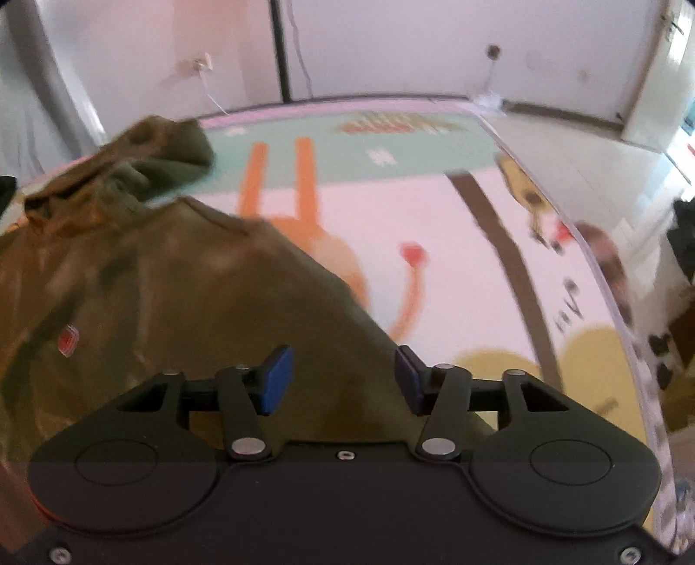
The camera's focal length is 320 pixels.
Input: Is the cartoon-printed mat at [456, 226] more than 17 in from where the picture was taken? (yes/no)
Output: no
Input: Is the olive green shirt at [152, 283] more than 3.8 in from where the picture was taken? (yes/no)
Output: yes
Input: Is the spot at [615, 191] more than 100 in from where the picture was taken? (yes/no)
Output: no
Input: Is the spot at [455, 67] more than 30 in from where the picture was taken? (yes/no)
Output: yes
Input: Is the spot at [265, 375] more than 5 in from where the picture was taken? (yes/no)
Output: no
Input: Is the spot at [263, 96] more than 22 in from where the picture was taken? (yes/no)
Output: yes
